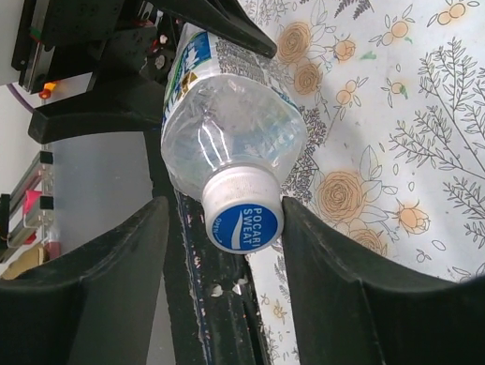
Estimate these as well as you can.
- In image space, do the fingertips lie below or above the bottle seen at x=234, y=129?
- Below.
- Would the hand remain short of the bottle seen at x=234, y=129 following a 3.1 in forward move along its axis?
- No.
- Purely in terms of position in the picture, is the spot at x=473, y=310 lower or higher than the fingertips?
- Lower.
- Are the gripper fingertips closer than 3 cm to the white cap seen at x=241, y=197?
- Yes.
